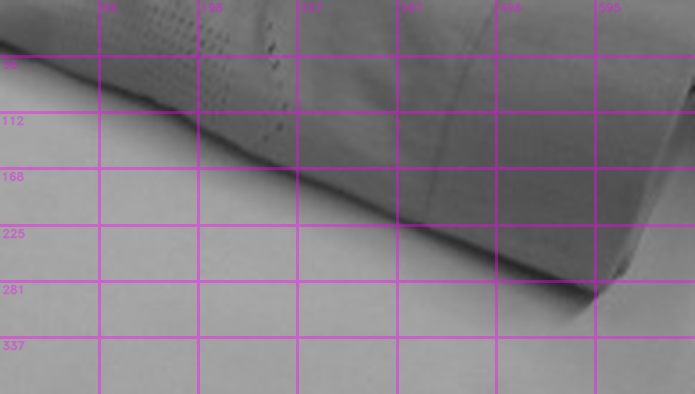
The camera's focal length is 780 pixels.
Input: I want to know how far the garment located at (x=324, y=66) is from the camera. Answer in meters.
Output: 0.244
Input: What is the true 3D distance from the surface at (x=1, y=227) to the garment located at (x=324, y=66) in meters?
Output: 0.108
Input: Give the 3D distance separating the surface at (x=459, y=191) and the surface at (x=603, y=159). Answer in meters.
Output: 0.039
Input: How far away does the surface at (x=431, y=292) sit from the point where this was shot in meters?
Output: 0.227
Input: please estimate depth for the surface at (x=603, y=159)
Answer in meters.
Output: 0.225
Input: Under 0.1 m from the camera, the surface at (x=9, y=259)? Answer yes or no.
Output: No
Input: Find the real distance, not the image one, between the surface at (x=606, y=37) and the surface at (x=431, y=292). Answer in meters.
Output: 0.085
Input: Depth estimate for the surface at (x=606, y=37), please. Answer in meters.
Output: 0.231
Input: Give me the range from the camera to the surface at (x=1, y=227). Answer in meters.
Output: 0.216
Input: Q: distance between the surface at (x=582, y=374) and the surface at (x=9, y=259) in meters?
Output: 0.160
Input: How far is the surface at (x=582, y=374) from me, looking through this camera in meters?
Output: 0.213
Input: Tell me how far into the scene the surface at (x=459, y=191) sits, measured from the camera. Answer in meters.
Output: 0.231
